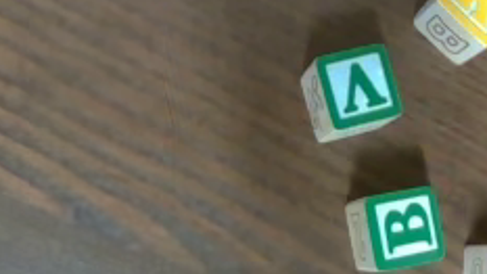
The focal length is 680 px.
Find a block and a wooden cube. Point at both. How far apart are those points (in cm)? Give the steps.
Block: at (471, 9), depth ≈ 27.9 cm
Wooden cube: at (396, 229), depth ≈ 27.1 cm
Difference across the image ≈ 9.6 cm
Depth difference = 27.9 − 27.1 = 0.8 cm
Total distance = √(difference across the image² + depth difference²) = √(9.6² + 0.8²) = 9.6 cm
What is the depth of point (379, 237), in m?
0.27
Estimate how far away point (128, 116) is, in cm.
28.2
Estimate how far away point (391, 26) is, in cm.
30.4
